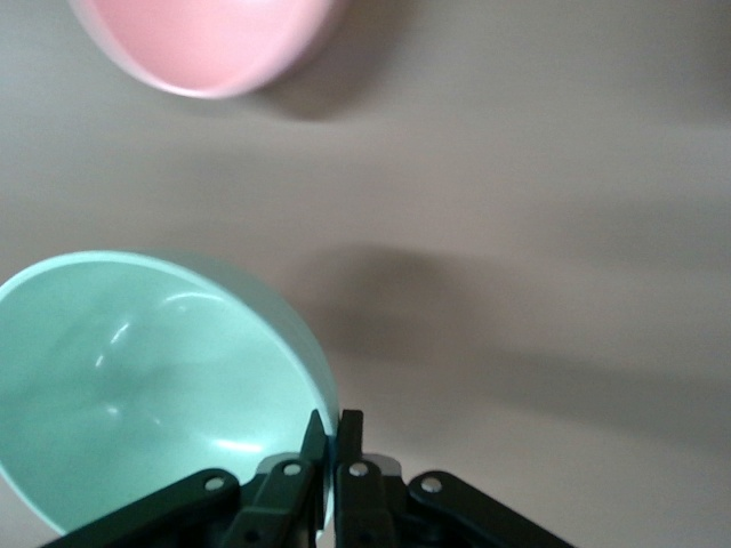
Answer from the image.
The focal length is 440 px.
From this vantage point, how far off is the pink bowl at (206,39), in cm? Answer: 21.8 cm
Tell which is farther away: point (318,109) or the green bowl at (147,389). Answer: point (318,109)
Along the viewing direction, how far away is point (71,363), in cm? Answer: 17.4 cm
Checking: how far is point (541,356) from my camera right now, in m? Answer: 0.235 m
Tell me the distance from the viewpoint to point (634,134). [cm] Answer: 19.1 cm
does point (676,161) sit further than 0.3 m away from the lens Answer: no
